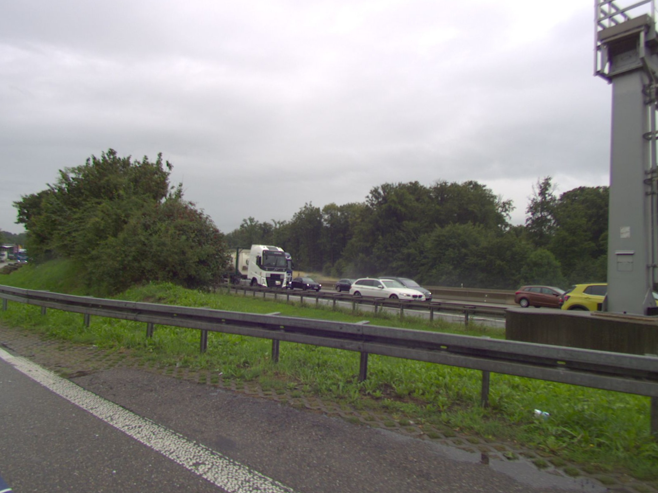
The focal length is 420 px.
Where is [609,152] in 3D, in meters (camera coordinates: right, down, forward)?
(5.49, -1.80, 8.66)

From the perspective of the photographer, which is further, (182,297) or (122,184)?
(122,184)

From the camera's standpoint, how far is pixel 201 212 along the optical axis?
46.5 feet

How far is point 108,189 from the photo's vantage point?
14916mm

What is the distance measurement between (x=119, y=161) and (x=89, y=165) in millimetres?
2570

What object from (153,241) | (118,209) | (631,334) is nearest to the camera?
(631,334)

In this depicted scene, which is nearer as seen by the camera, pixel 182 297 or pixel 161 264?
pixel 182 297

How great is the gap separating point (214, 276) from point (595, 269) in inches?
3398

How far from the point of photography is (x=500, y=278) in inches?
3035

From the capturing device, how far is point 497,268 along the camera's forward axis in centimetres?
7600

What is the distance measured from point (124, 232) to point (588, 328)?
11978 millimetres

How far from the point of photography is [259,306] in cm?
2204

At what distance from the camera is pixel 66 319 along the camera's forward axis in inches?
417

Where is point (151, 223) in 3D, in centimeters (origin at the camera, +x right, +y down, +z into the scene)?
(-577, -73, 1340)

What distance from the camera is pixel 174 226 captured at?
41.0ft

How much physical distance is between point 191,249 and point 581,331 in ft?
34.7

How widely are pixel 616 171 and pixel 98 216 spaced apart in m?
14.8

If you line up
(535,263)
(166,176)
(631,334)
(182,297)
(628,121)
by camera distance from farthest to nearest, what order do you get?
(535,263)
(166,176)
(182,297)
(628,121)
(631,334)

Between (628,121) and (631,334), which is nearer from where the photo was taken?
(631,334)

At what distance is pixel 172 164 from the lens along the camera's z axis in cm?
1932

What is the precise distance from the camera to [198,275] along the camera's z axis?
1297cm

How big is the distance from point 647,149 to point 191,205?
12.9 meters

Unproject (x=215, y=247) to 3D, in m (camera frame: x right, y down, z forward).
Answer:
(-3.80, 0.03, 13.96)
